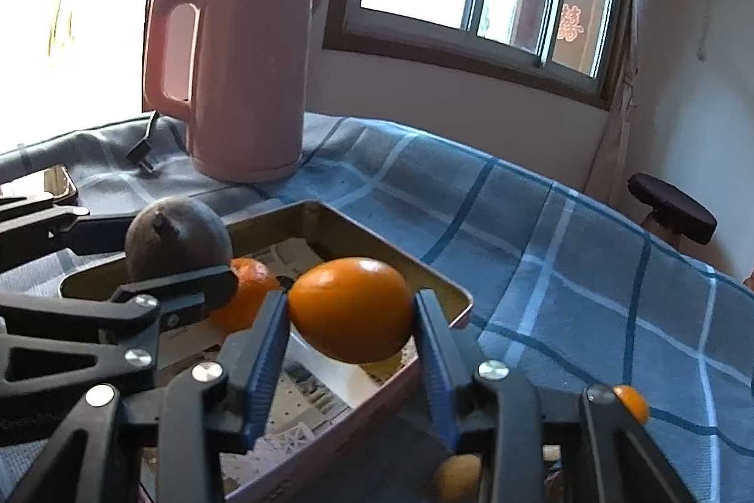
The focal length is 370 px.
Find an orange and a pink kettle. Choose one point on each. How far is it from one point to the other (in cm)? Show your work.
Orange: at (350, 306), depth ≈ 10.4 cm
Pink kettle: at (242, 112), depth ≈ 36.8 cm
Gap across the image ≈ 16.7 cm
Depth gap = 36.8 − 10.4 = 26.4 cm
Distance = √(gap across the image² + depth gap²) = √(16.7² + 26.4²) = 31.2 cm
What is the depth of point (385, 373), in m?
0.201
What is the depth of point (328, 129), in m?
0.498
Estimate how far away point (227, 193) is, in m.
0.358
